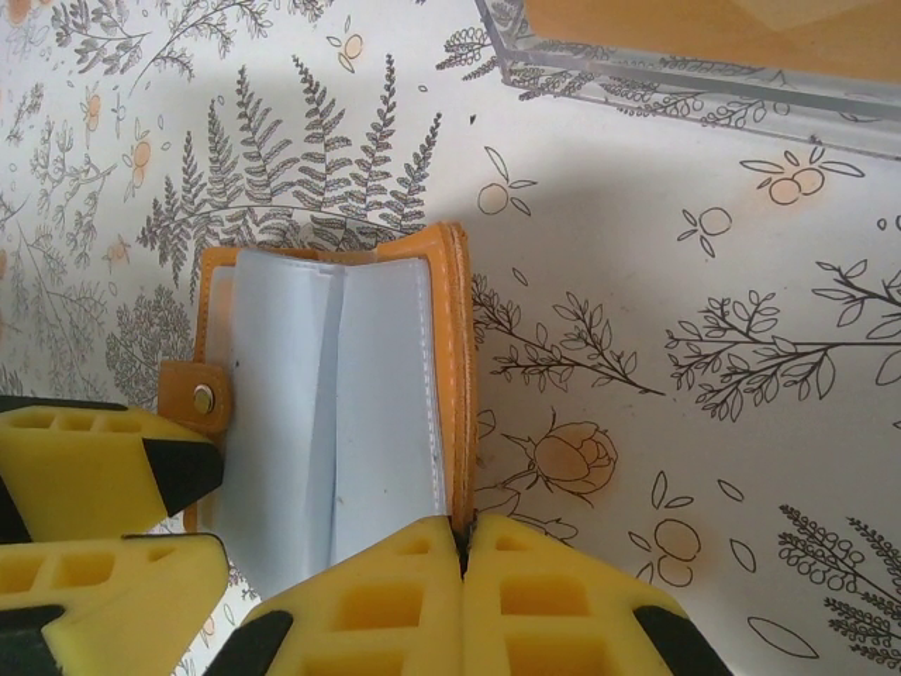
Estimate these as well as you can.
What distance along the pointing axis separates the jaws from the card holder at pixel (454, 365) in centimetres? 1.5 cm
How much should the hand move up or down, in its own frame, to line up with the card holder at pixel (454, 365) in centimetres? up 2.7 cm
What is the lateral distance, with direction, from the gripper tips to the card holder at pixel (454, 365) in centimetres? left 0.1 cm
